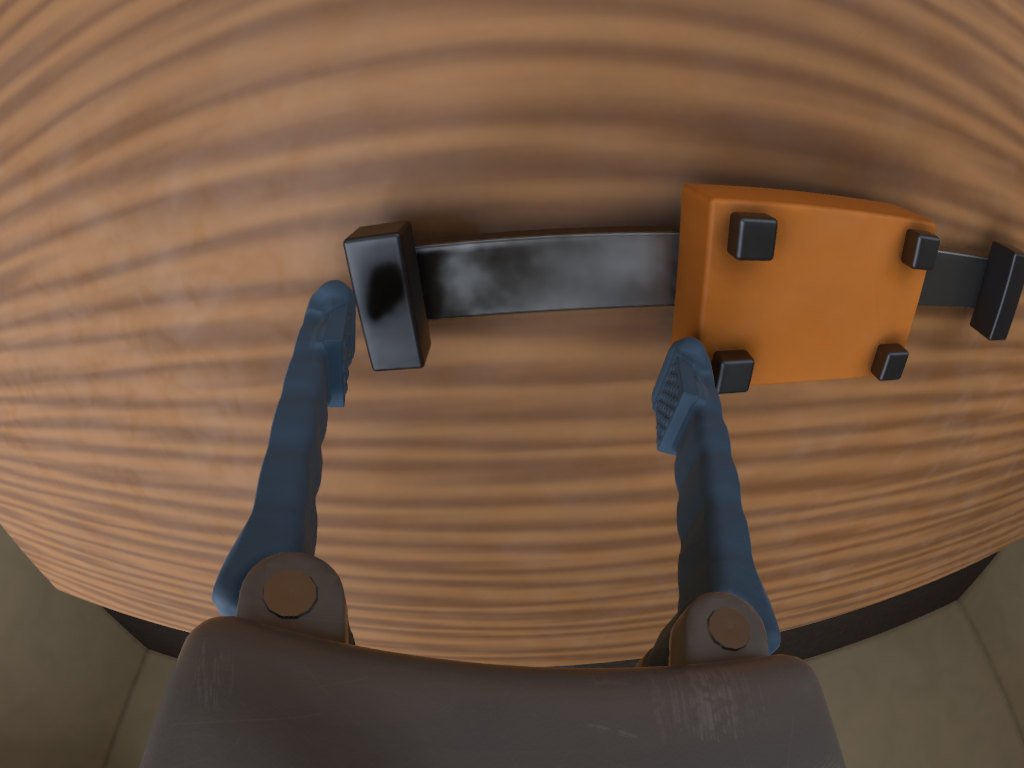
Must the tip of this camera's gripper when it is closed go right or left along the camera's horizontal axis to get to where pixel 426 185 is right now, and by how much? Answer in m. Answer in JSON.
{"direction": "left", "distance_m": 0.036}

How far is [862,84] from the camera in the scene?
0.146m

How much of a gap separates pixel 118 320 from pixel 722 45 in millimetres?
355

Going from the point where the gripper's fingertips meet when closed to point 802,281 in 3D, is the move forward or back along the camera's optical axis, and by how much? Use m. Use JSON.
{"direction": "back", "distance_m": 0.020}

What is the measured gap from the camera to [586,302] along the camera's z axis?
203mm

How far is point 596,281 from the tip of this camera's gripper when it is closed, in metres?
0.051

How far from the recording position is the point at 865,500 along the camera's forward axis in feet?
0.995

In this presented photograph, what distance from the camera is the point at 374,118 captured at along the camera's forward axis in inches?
6.62

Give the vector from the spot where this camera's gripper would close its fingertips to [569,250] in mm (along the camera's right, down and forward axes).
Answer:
(24, -40, 13)

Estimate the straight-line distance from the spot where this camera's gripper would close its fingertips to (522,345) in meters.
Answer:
0.053

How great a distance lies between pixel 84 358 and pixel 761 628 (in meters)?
0.386

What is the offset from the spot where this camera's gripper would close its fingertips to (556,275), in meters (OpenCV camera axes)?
(0.019, -0.031, 0.020)

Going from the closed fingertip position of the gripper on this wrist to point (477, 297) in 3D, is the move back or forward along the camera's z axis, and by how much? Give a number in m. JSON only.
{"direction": "forward", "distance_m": 0.026}

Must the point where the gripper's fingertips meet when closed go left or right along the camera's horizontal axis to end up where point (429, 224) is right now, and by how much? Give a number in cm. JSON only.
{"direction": "left", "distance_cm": 3.6}

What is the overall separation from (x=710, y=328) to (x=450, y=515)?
0.205m

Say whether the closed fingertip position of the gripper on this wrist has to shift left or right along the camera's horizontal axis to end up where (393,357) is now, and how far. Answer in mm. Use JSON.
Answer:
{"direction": "left", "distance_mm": 50}

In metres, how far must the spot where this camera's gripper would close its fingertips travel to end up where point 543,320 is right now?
0.049

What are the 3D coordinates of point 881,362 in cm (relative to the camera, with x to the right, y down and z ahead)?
(17.0, -1.0, 16.8)

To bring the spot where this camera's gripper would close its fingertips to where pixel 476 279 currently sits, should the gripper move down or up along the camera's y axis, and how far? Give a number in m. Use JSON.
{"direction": "up", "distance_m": 0.029}

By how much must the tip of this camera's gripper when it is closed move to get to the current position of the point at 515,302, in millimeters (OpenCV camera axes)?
(2, -20, 27)
